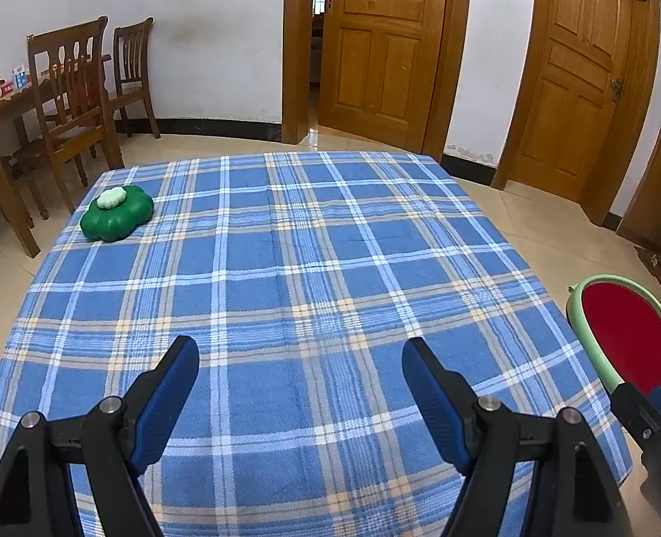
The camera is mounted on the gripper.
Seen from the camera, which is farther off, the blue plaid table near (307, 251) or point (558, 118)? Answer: Point (558, 118).
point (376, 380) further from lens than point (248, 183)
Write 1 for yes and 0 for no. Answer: 0
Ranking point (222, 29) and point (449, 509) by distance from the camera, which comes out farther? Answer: Point (222, 29).
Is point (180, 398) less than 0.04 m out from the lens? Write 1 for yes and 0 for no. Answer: 0
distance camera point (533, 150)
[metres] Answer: ~1.657 m.
